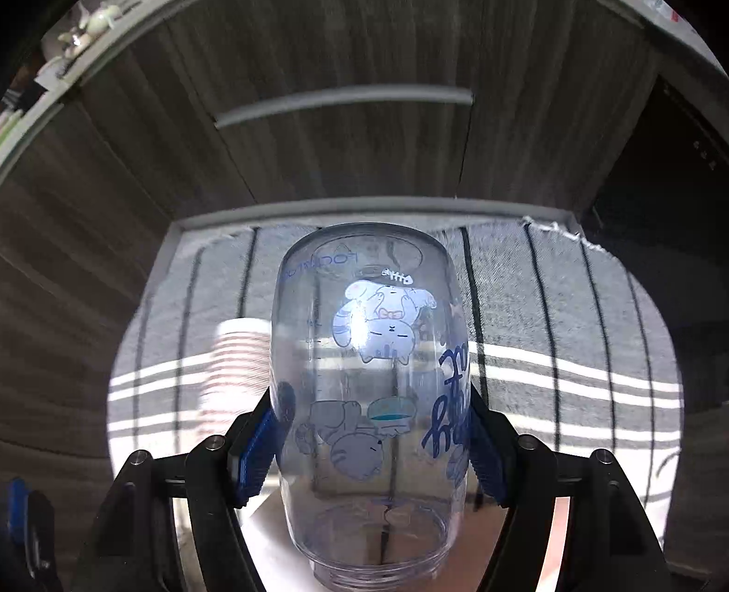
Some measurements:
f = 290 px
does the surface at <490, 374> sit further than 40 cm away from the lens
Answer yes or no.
No.
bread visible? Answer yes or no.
No.
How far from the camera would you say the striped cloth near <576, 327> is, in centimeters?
17.9
